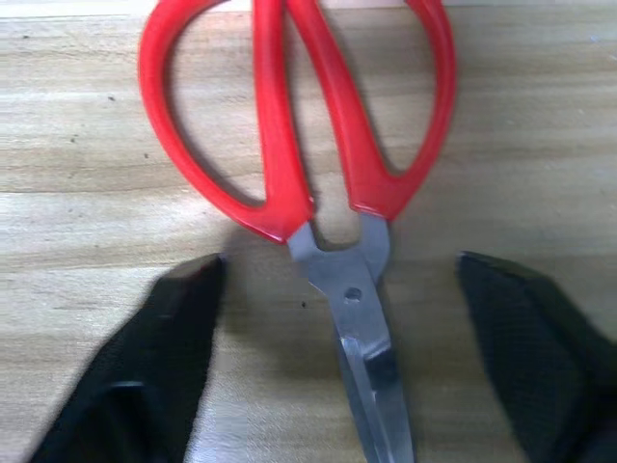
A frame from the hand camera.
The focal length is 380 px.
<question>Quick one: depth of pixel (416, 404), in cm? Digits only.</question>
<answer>9.7</answer>
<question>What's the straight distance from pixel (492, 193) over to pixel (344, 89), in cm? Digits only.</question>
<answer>5.0</answer>
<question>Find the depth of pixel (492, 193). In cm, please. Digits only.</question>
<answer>10.6</answer>
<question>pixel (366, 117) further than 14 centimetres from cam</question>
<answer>No.</answer>
